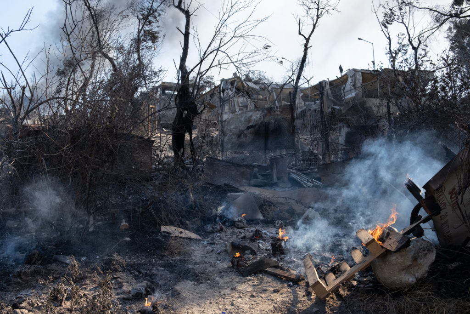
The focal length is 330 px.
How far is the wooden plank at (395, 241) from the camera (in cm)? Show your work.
Opposite edges: (382, 232), (406, 246)
Real size ~ 30.0 cm
Apparent size = sqrt((406 - 382)**2 + (246 - 232)**2) = 28 px
Depth = focal length * real size / apparent size = 330 * 30.0 / 28 = 353.6 cm
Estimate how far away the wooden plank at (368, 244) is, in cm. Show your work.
Opposite edges: (357, 230), (380, 254)
Real size ~ 36.4 cm
Apparent size = sqrt((380 - 357)**2 + (254 - 230)**2) = 33 px
Depth = focal length * real size / apparent size = 330 * 36.4 / 33 = 364.0 cm
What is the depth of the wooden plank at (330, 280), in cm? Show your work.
Opposite edges: (326, 273), (332, 285)
Real size ~ 15.6 cm
Apparent size = sqrt((332 - 326)**2 + (285 - 273)**2) = 13 px
Depth = focal length * real size / apparent size = 330 * 15.6 / 13 = 396.0 cm
